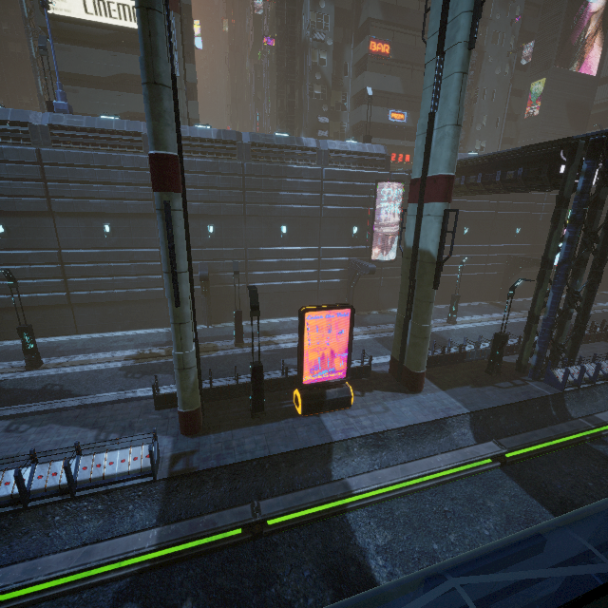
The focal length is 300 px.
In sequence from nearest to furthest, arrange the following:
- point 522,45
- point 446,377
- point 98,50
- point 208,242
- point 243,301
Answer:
point 446,377 < point 208,242 < point 243,301 < point 98,50 < point 522,45

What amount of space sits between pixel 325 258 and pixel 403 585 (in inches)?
811

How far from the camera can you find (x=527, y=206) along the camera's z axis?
3030 centimetres

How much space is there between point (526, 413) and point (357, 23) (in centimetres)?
3913

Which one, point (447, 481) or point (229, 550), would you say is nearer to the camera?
point (229, 550)

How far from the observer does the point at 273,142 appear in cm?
2219

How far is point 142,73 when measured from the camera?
8547 millimetres

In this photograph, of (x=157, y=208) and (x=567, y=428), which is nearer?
(x=157, y=208)

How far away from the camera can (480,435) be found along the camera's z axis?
44.7ft

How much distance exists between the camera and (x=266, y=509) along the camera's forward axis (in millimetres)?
9555

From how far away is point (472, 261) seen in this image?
98.9ft

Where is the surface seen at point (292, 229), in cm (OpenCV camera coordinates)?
(-94, -590, 2403)

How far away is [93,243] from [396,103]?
32966 mm

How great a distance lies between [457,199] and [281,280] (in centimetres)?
1791

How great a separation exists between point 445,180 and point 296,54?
29585 mm

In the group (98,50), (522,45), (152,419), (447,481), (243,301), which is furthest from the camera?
(522,45)

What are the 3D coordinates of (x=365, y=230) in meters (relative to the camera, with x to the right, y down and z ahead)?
(5.23, -6.29, 25.95)

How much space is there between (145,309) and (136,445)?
13948 millimetres

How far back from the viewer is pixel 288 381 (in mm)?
15273

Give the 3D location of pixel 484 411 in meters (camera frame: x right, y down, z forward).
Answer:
(8.43, 5.05, 14.23)

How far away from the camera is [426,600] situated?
310 cm

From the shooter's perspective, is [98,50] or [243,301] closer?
[243,301]

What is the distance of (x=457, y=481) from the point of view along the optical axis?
38.1 feet
